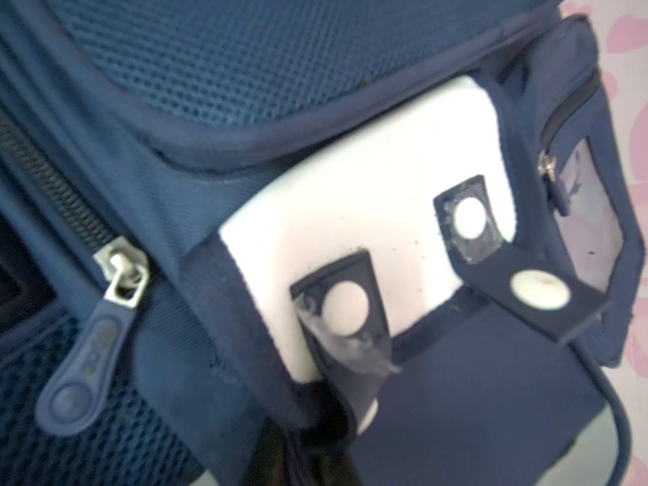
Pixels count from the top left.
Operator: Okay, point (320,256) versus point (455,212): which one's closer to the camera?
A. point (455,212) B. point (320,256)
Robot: B
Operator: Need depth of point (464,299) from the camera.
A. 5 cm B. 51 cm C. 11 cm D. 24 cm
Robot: C
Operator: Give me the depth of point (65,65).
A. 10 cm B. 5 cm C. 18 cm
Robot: B
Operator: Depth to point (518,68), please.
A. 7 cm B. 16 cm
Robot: B
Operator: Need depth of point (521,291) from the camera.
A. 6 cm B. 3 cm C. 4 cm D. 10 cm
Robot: D
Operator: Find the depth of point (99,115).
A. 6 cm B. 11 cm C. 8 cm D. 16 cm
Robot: A
